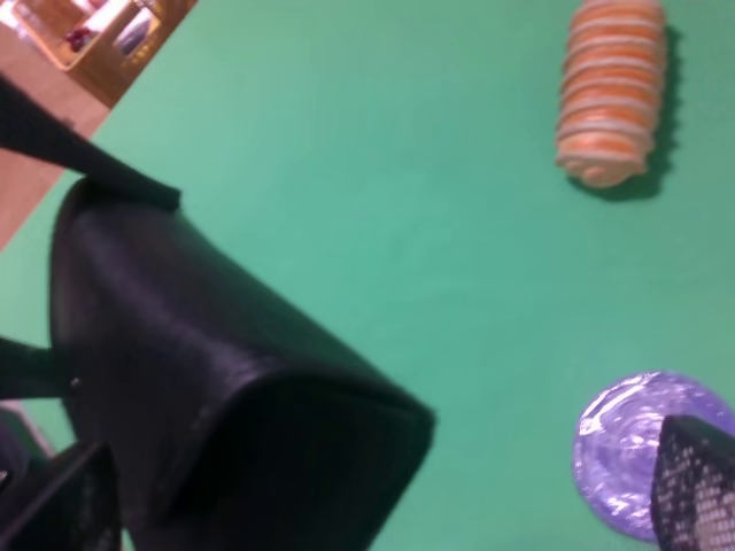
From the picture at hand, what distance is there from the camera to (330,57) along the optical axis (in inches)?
24.38

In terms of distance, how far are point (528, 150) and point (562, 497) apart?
231 millimetres

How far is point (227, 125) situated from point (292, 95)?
6.9 centimetres

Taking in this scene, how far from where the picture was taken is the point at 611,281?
0.406 metres

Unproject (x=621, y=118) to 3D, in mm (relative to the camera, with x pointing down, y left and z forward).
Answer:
(-95, -151, 411)

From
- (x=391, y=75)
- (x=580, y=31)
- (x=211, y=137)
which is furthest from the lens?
(x=211, y=137)

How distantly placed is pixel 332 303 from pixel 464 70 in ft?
0.692

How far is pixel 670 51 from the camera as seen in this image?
46.3 centimetres

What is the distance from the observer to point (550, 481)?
1.213 feet

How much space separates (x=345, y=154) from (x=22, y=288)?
0.344m

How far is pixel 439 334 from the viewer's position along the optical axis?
1.443 ft

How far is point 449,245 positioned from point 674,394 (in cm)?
22.8

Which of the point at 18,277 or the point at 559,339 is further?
the point at 18,277

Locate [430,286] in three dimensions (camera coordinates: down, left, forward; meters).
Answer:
(0.004, -0.043, 0.460)

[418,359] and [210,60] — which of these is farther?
[210,60]

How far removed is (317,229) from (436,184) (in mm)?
98

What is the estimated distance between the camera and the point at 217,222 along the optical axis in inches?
22.95

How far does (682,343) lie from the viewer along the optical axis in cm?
37.3

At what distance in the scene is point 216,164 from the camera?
2.035 ft

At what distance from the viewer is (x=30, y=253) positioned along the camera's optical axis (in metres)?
0.684

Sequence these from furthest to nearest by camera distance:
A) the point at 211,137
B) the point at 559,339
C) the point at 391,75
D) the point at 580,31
the point at 211,137
the point at 391,75
the point at 580,31
the point at 559,339

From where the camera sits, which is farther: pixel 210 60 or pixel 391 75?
pixel 210 60

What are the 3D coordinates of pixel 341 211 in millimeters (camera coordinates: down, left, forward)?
(-52, 18, 527)
